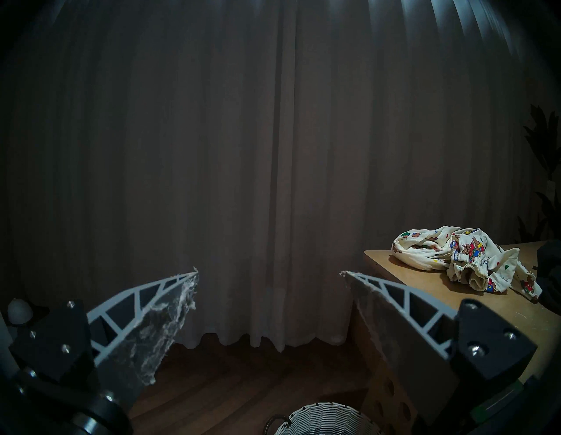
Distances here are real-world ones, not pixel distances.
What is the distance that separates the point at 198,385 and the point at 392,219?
1.25 metres

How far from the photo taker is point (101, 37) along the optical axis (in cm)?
79.1

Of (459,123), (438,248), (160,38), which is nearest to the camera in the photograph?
(438,248)

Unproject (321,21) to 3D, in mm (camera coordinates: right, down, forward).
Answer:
(220, -949, 890)

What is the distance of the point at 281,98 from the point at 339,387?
134.6 centimetres

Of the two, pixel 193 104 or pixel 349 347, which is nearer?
pixel 193 104

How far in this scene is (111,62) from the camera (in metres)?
0.83

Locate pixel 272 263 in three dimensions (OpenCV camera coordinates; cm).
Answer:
(-2.1, 23.9, 107.3)

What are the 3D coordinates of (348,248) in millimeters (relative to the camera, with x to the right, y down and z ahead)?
(367, 162, 1076)

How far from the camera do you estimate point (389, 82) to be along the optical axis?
0.97 m

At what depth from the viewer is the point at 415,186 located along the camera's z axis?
107.2 cm

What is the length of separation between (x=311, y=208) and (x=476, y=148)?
1.04 meters

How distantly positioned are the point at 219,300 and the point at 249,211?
1.642 feet

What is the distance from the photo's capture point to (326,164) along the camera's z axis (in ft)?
3.36

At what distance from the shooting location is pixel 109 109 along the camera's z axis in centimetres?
87.1

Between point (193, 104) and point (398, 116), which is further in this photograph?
point (398, 116)

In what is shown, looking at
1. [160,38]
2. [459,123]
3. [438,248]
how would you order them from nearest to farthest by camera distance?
[438,248], [160,38], [459,123]

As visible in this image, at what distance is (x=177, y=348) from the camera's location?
3.476 ft

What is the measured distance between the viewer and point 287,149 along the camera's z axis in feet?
3.14

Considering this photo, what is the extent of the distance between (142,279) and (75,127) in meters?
0.84

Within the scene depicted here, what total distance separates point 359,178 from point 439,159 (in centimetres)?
48.2

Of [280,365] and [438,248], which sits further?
[280,365]

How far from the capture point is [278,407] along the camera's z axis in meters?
0.79
